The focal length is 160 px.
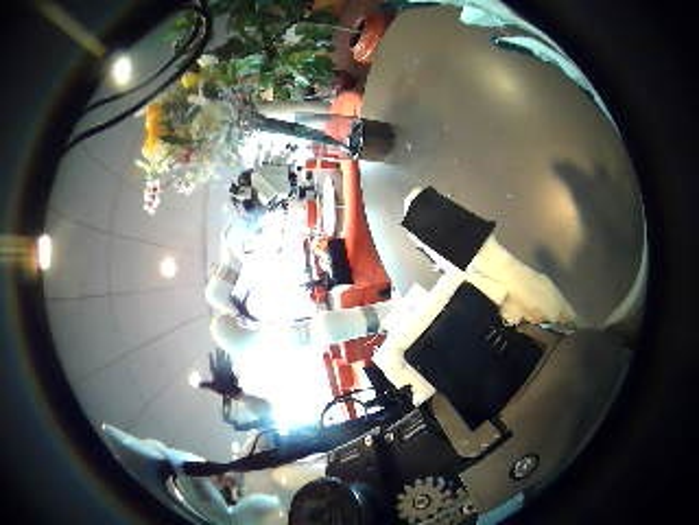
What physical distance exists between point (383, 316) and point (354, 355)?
1585 millimetres

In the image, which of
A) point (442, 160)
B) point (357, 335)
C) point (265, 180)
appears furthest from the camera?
point (357, 335)

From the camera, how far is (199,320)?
198.9 centimetres

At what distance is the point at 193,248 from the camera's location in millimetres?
2099

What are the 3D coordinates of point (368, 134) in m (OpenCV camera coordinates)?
(0.057, -0.303, 0.342)

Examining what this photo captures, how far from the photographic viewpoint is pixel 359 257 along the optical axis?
1207 mm

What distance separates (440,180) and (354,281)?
108.6cm

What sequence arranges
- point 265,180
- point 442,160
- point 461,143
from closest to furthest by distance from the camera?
point 461,143, point 442,160, point 265,180

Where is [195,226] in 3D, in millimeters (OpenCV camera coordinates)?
(-2541, -547, 2162)

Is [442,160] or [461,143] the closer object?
[461,143]

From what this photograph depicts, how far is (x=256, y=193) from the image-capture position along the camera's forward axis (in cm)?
34.9

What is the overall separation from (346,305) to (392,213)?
1.400 meters

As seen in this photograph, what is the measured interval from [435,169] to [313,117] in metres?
0.310

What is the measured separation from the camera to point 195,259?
212.4cm

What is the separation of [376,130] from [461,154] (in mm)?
236

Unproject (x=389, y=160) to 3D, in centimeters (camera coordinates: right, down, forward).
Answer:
(12.3, -26.5, 39.9)

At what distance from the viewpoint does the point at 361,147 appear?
1.186ft

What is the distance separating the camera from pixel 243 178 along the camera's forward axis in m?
0.356

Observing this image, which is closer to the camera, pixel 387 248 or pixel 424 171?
pixel 424 171

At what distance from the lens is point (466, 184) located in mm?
214

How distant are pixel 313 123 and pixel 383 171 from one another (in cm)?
23.2

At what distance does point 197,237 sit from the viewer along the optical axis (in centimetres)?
220.7
